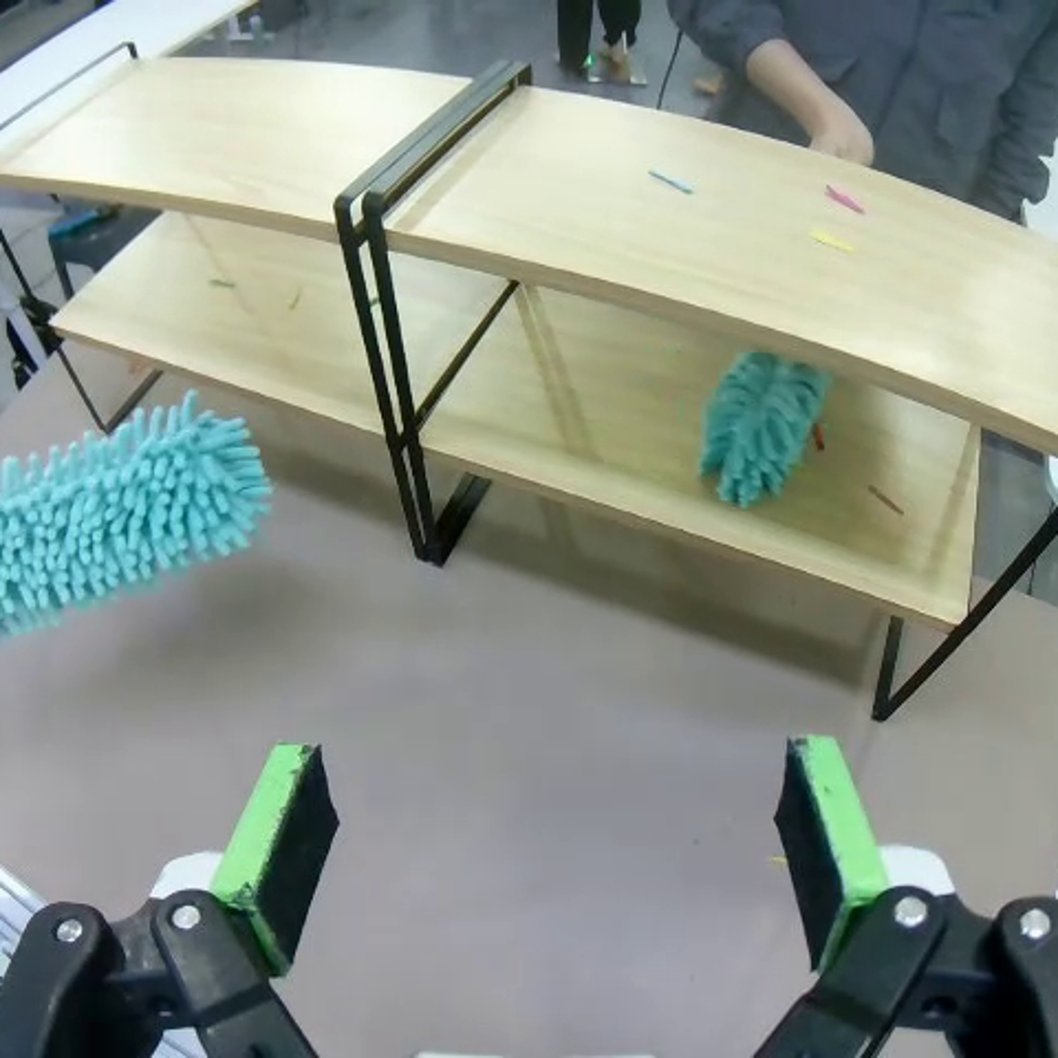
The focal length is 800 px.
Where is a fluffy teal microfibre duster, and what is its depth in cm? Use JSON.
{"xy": [770, 397], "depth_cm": 48.9}
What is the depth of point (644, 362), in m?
0.589
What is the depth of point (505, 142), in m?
0.443
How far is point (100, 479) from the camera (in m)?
0.439
